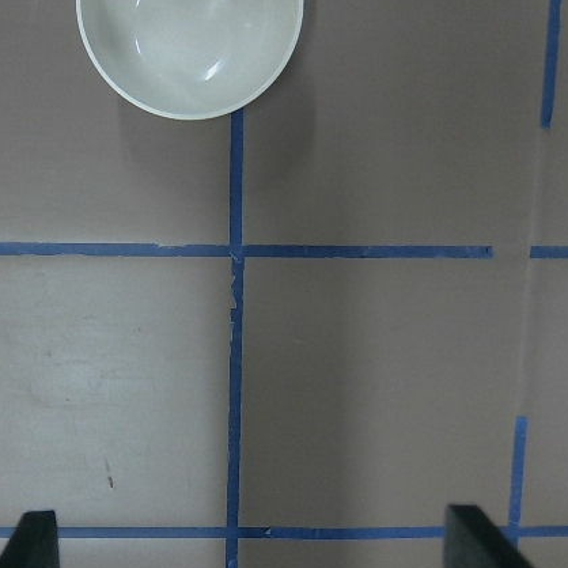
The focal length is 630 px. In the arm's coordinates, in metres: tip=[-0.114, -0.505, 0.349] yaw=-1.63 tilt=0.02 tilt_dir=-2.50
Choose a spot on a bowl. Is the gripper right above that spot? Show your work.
Bowl: pixel (189, 41)
Where the gripper would land: (208, 313)
Gap right in the image ≈ -0.014 m
Gap up in the image ≈ 0.214 m
Image right, in the arm's axes = (cos(yaw), sin(yaw)) = (cos(-1.63), sin(-1.63)) = (-0.059, -0.998)
Image up, in the arm's axes = (-sin(yaw), cos(yaw)) = (0.998, -0.059)
Move = gap right × image right + gap up × image up = -0.014 × (-0.059, -0.998) + 0.214 × (0.998, -0.059) = (0.214, 0.001) m
New position = tip + move = (-0.114, -0.505) + (0.214, 0.001) = (0.100, -0.504) m
Distance to move = √(0.214² + 0.001²) = 0.214 m
Lined up (within 0.02 m)? 0.214 ≥ 0.02, so no
